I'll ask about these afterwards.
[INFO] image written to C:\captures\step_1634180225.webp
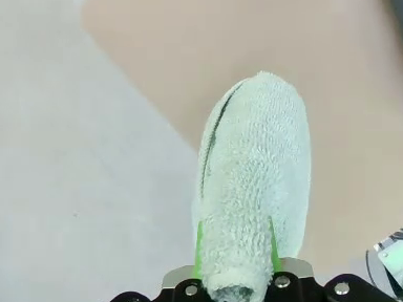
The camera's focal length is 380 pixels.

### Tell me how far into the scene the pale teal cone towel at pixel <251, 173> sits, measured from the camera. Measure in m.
0.15

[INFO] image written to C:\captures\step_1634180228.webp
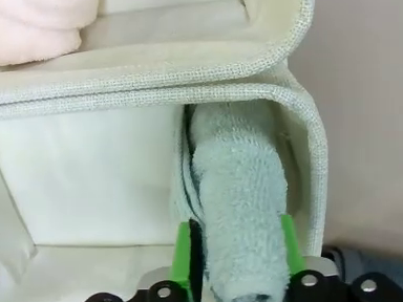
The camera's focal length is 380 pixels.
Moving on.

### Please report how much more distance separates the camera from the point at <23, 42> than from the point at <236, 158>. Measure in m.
0.05

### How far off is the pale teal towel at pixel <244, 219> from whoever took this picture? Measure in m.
0.13

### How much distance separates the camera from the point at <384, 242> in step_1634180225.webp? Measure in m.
0.66

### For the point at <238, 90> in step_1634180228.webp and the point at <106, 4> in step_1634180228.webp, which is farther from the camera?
point at <106, 4> in step_1634180228.webp

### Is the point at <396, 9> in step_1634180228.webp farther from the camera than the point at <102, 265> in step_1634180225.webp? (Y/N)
N

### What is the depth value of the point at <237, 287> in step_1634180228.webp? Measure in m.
0.11

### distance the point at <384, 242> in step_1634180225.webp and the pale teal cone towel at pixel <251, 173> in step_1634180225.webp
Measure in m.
0.64

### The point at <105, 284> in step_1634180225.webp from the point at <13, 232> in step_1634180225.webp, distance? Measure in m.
0.68

